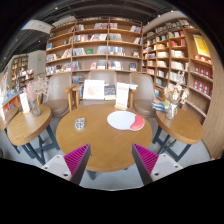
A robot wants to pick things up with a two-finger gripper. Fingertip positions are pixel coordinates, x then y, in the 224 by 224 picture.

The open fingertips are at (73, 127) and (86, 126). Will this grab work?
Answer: Yes

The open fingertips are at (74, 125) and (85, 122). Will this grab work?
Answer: Yes

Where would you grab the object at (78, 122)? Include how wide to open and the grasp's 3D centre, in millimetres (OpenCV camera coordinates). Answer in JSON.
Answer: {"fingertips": [[74, 124], [86, 123]], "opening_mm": 77, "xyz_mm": [-198, 78, 515]}

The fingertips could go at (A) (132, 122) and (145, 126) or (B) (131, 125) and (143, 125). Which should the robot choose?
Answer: A

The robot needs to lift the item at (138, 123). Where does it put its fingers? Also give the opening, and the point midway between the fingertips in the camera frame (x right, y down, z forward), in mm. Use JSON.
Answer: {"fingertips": [[133, 121], [145, 124]], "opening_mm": 88, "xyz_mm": [181, 77, 564]}

